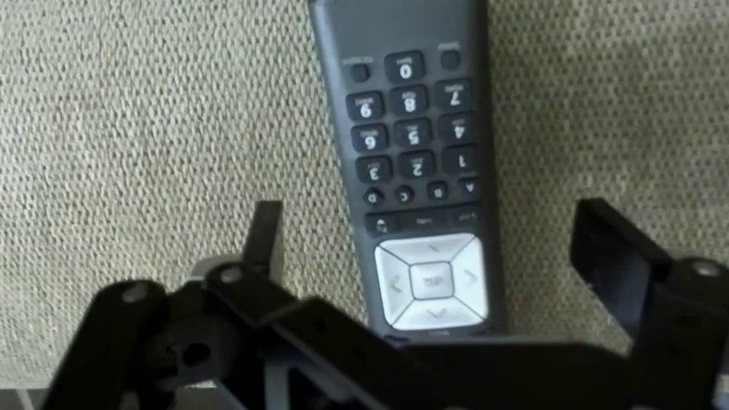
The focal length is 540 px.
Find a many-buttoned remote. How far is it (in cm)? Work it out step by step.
Pixel: (402, 43)
Edges: (340, 163), (493, 150)
Size in the image = sqrt((493 - 340)**2 + (163 - 150)**2) = 154 px
Physical size ~ 4.4 cm
Depth = focal length * physical size / size in the image = 540 * 4.4 / 154 = 15.4 cm
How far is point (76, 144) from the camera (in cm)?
19.4
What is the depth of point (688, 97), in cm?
16.6
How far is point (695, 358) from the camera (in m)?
0.082
